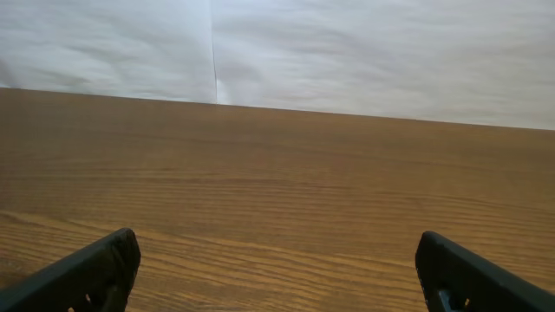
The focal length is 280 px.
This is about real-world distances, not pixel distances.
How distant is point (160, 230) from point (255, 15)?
431mm

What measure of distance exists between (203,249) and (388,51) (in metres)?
0.487

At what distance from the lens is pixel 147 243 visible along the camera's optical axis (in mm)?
314

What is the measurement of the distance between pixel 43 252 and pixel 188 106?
1.356ft

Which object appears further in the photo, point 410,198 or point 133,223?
point 410,198

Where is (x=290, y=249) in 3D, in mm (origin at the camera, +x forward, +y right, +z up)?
(312, 16, -99)

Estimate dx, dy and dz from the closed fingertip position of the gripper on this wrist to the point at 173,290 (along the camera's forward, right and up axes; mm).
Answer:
(167, -97, -94)

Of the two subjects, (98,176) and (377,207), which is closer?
(377,207)

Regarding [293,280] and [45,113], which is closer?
[293,280]

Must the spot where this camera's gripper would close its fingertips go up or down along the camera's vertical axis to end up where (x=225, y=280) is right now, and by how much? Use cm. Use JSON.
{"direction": "down", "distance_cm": 8.9}

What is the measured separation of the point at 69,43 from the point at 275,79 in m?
0.473

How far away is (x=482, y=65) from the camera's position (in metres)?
0.534

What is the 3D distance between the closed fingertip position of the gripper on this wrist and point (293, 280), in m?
0.203

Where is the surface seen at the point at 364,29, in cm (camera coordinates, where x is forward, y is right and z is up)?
(53.2, 16.7, 24.5)

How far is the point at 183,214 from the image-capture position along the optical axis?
0.356 m

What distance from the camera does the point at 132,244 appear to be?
0.095 m

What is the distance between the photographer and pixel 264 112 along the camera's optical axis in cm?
62.7

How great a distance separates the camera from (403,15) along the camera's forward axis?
510mm

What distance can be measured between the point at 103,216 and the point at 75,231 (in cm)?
3.3

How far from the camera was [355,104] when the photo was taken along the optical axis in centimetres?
61.4

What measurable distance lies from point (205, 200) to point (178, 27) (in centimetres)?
40.0

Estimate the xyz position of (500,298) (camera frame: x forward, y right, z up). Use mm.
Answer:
(64, 51, -32)

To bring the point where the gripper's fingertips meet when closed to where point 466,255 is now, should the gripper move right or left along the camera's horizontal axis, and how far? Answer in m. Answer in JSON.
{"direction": "right", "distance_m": 0.054}

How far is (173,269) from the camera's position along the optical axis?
28.7cm

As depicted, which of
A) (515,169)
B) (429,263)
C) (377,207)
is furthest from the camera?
(515,169)

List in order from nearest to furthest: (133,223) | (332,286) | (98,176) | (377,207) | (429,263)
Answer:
(429,263) → (332,286) → (133,223) → (377,207) → (98,176)

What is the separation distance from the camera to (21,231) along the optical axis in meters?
0.326
